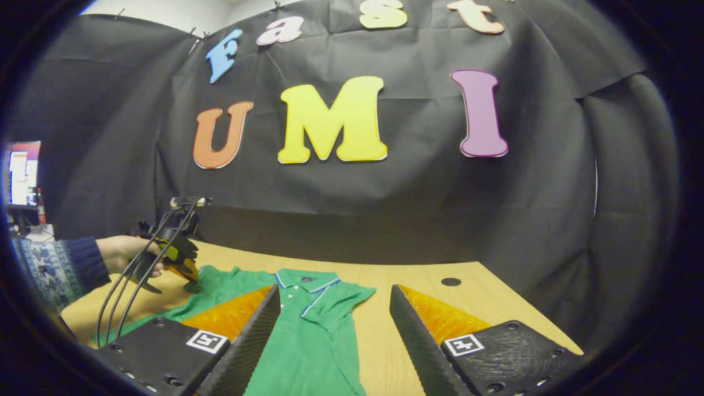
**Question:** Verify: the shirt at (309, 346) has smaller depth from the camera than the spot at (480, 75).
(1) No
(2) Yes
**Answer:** 2

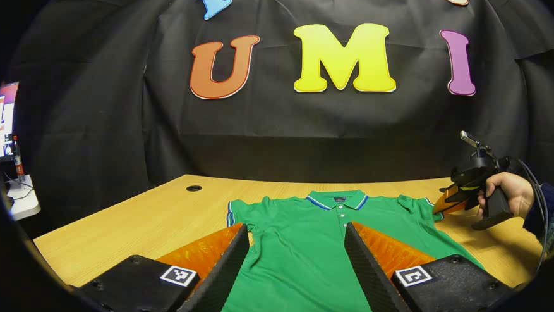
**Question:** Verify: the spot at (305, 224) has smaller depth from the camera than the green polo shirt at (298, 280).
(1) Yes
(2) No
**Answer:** 2

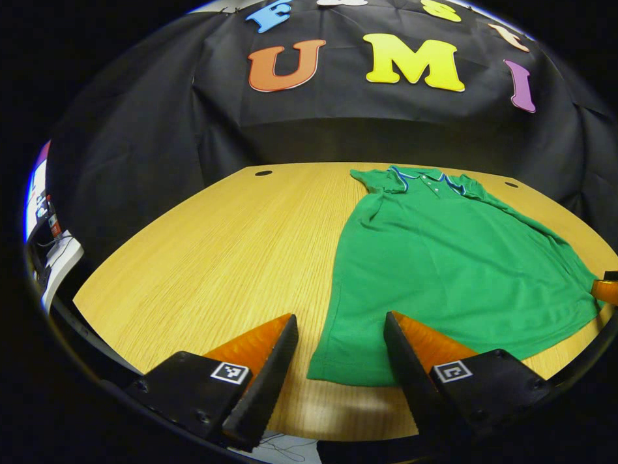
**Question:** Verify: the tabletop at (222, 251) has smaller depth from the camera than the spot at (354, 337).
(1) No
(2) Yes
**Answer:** 1

